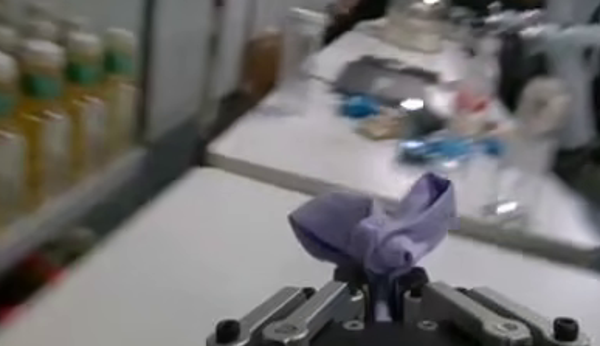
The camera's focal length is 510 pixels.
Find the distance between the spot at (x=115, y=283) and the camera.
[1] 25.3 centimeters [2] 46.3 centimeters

2

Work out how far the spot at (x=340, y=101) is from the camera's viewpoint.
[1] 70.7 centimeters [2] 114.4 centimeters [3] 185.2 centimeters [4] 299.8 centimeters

2

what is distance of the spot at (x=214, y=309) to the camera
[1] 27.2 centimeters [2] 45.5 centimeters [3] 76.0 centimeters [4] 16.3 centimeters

2

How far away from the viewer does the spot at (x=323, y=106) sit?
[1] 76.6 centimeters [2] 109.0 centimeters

2

